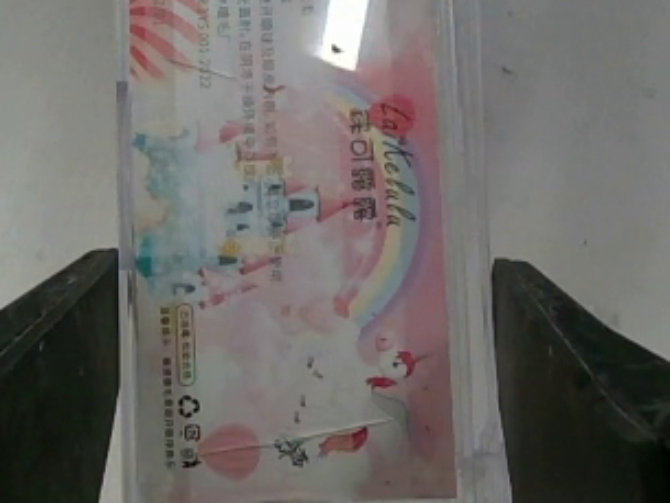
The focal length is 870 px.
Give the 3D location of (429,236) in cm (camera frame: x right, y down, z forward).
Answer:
(1.5, -0.3, 13.5)

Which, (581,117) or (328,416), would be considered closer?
(328,416)

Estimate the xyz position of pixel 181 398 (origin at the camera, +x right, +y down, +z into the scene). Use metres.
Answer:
(-0.024, 0.023, 0.136)

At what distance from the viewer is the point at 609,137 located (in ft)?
1.028

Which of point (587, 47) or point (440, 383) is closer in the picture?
point (440, 383)

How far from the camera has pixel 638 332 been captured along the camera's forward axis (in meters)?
0.288

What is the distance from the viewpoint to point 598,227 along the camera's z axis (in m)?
0.300

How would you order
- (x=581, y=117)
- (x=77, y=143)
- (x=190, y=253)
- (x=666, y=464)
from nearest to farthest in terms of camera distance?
1. (x=666, y=464)
2. (x=190, y=253)
3. (x=77, y=143)
4. (x=581, y=117)

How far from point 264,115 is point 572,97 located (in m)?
0.209

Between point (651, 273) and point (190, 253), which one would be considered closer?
point (190, 253)

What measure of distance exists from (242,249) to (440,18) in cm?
4.9

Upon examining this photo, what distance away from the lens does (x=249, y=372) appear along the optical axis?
0.136 metres

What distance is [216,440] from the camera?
5.38 inches

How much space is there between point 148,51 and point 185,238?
0.031 meters

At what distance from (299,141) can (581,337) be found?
0.054 meters

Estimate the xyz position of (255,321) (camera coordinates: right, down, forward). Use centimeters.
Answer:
(-1.2, 1.1, 13.6)

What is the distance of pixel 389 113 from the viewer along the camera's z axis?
136 millimetres

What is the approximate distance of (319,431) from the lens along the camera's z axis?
137mm

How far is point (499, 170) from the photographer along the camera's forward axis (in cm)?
30.3

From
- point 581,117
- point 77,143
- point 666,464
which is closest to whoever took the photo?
point 666,464

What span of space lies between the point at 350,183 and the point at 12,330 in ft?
0.179

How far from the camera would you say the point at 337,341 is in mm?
136
